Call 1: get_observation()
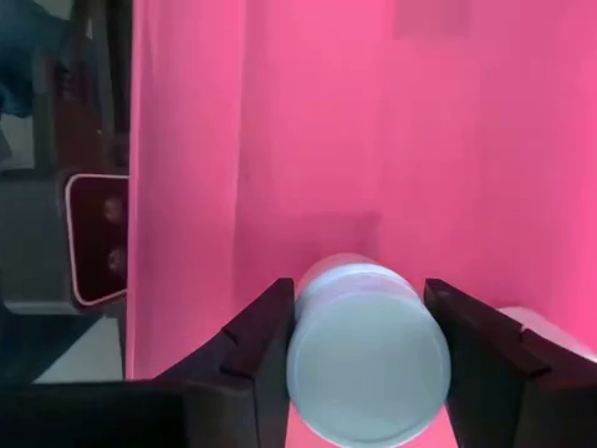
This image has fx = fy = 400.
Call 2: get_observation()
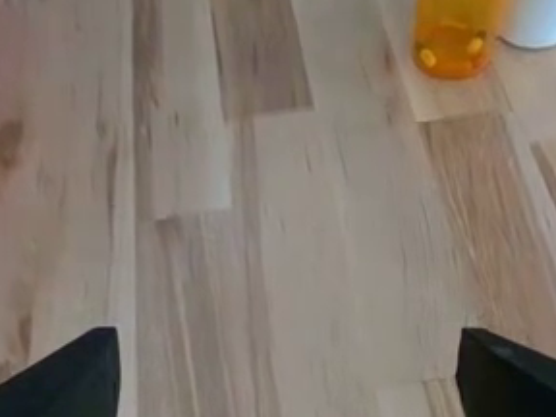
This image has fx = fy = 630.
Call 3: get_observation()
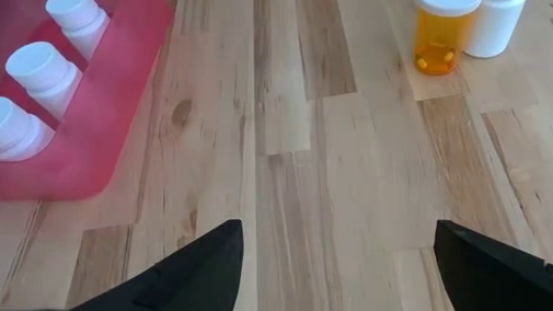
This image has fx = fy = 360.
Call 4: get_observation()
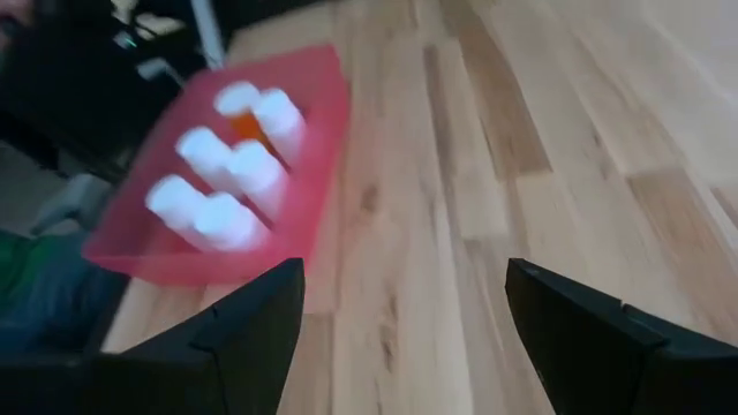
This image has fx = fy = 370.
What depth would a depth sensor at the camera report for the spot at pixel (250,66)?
42.2 cm
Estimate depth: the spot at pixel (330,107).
38.4 cm
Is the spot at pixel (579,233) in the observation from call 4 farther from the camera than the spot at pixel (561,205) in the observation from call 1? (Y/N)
Y
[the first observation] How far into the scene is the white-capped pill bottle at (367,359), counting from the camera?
8.0 cm
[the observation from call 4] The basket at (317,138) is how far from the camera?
35.2 cm
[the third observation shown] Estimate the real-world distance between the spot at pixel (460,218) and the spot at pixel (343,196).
7.9 cm
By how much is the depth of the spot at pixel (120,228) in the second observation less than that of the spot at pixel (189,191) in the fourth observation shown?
4.1 cm
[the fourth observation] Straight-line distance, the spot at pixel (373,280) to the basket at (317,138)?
14.6 cm
